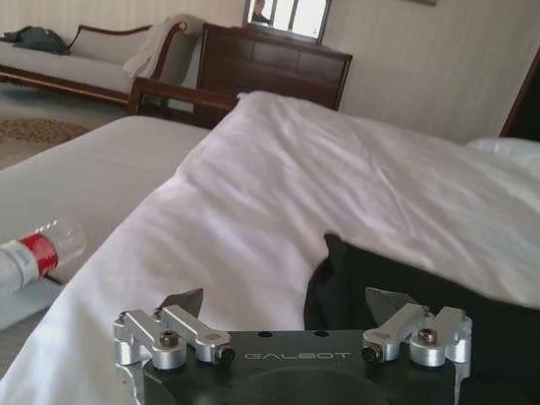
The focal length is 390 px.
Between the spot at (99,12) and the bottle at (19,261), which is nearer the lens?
The bottle at (19,261).
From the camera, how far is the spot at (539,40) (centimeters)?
330.4 cm.
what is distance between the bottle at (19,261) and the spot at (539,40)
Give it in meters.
4.095 m.
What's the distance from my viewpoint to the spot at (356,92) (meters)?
3.524 m.
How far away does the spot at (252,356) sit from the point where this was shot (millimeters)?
131 mm.
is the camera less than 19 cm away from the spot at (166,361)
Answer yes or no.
Yes.
